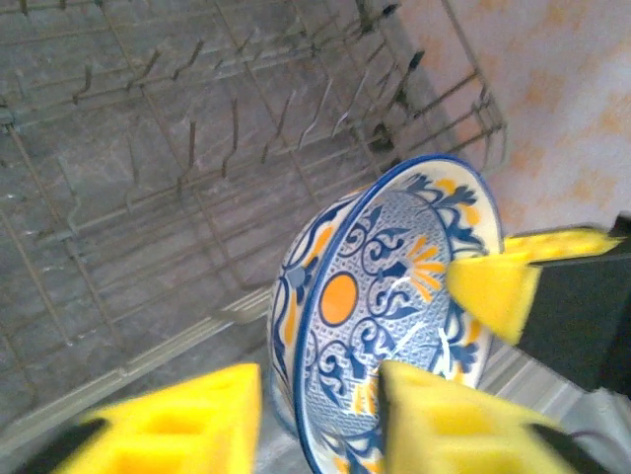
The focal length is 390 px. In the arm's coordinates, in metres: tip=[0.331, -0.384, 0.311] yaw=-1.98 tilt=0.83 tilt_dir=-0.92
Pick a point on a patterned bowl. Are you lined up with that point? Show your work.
Patterned bowl: pixel (378, 303)
Spot straight below the gripper: (292, 376)
Gap right in the picture: about 0.066 m
Gap up in the picture: about 0.024 m
Picture right, in the arm's axes = (cos(yaw), sin(yaw)) = (cos(-1.98), sin(-1.98)) = (-0.398, -0.917)
Picture up, in the arm's axes = (-sin(yaw), cos(yaw)) = (0.917, -0.398)
Move = gap right * picture right + gap up * picture up = 0.066 * (-0.398, -0.917) + 0.024 * (0.917, -0.398) = (-0.004, -0.070) m
New position = tip + move = (0.331, -0.384) + (-0.004, -0.070) = (0.327, -0.454) m
Length of the move = sqrt((-0.004)^2 + (-0.070)^2) = 0.070 m
Lined up (within 0.02 m)? 0.070 >= 0.02, so no
